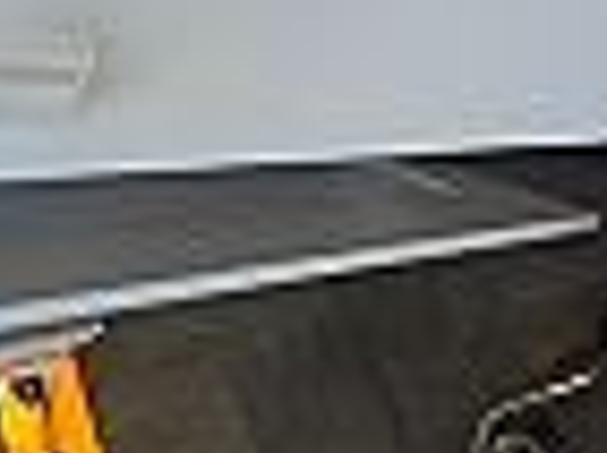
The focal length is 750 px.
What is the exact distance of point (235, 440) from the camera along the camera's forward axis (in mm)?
1597

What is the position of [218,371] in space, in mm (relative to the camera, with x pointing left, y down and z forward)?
(188, 317, 1633)

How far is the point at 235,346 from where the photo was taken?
1.58m

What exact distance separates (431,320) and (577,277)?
9.23 inches

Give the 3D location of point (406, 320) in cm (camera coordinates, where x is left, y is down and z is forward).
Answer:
(-15.4, 14.8, 124.4)

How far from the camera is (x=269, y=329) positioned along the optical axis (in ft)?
4.90

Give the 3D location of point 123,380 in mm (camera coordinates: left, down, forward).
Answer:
(477, 414, 1954)

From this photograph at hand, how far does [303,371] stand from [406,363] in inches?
9.59

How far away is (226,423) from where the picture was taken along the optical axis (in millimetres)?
1614

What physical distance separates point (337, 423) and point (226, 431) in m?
0.34

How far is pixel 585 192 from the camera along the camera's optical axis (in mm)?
1033

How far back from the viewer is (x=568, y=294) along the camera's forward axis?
106.2 cm

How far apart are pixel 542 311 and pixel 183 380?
904mm

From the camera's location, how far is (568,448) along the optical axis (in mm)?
780

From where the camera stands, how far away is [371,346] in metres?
1.30

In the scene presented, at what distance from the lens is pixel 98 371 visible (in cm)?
206.8

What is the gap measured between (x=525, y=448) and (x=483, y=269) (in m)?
0.38
